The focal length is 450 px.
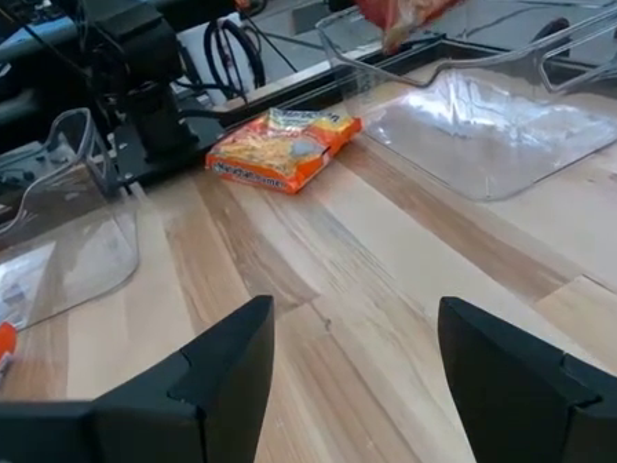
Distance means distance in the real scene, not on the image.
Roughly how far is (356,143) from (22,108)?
1.893 ft

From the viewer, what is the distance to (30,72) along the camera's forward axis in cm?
71.6

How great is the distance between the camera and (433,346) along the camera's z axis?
0.246 metres

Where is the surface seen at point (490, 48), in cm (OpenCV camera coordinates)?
(21.4, -21.3, 52.3)

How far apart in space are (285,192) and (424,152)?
13.0cm

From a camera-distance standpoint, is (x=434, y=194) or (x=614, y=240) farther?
(x=434, y=194)

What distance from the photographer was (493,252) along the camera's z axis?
29.2 cm

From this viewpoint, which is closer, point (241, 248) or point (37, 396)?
point (37, 396)

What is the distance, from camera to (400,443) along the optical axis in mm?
208

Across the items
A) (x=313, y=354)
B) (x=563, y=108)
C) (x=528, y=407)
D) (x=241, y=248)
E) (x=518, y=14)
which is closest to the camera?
(x=528, y=407)

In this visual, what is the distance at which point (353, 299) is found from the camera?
29.3 centimetres

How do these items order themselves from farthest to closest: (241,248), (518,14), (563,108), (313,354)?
(518,14) > (241,248) > (563,108) > (313,354)

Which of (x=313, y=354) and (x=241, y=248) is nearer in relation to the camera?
(x=313, y=354)

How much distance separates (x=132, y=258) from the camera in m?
0.406

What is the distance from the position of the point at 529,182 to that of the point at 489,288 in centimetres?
11.4

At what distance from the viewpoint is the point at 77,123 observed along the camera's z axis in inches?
17.38

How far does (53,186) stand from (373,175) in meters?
0.264

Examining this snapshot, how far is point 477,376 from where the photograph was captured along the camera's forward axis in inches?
3.39

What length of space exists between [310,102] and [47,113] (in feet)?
1.542

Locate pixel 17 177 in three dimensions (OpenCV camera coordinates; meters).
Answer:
(-0.307, -0.057, 0.474)

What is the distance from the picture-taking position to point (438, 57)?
577mm

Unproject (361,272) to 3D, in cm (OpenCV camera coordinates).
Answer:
(3.7, 2.8, 31.2)

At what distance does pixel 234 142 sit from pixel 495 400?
0.423m
